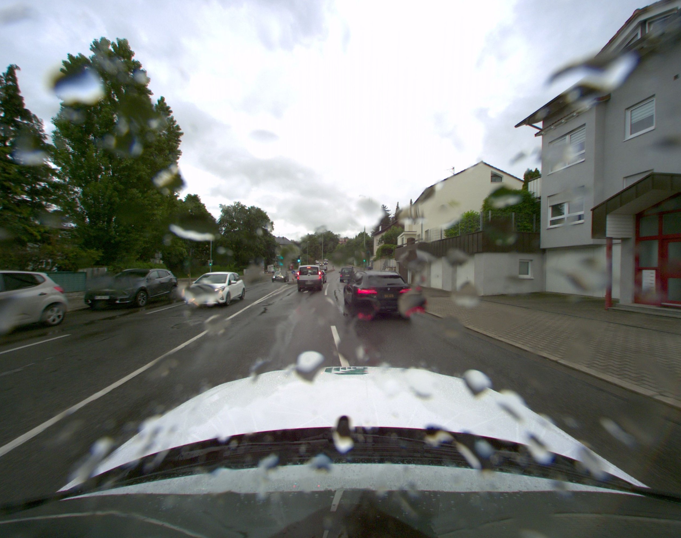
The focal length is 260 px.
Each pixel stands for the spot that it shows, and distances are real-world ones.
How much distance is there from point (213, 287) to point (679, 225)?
17.2m

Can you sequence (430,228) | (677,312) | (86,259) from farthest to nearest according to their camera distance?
(430,228) > (86,259) > (677,312)

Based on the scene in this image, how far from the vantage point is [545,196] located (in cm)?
1375

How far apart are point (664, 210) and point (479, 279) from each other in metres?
6.83

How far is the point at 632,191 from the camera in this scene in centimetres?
771

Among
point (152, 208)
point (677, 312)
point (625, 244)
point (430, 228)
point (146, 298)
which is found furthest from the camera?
point (430, 228)

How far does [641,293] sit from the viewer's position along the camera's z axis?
8343 millimetres

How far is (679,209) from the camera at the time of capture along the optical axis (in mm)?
7464

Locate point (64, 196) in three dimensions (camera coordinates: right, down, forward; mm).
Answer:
(-13165, -3406, 12591)

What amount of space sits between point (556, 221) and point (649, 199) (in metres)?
6.16

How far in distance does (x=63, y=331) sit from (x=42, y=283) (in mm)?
1466

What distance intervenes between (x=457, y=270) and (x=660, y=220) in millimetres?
9257

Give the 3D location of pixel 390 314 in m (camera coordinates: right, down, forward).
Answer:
(1.44, 1.28, 7.48)

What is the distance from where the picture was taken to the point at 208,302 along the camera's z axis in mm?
11312

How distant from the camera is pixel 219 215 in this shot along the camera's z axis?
5788 cm

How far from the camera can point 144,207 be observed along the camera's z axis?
53.4 feet

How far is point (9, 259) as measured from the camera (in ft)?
34.5

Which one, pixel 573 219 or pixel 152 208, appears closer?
pixel 573 219

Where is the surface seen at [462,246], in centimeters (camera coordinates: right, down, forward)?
(721, -131, 1534)

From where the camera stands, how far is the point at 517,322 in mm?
6952

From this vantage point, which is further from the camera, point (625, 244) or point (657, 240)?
point (625, 244)

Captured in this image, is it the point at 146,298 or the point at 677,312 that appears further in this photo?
the point at 146,298

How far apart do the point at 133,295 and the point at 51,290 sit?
3.39 m
